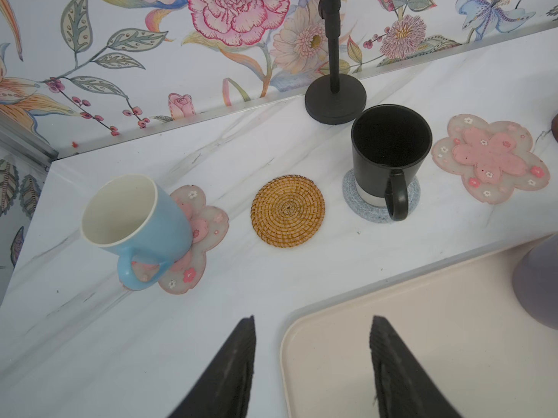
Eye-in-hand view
Tell me the width of the rattan coaster near (x=287, y=207) in the real world. Reply in plain English. The real width of the rattan coaster near (x=287, y=207) is roughly 0.106 m.
distance the black mug near (x=391, y=132) and the light blue cup near (x=120, y=221)
Reply in plain English. The 3D distance between the black mug near (x=391, y=132) and the light blue cup near (x=120, y=221) comes to 0.351 m.
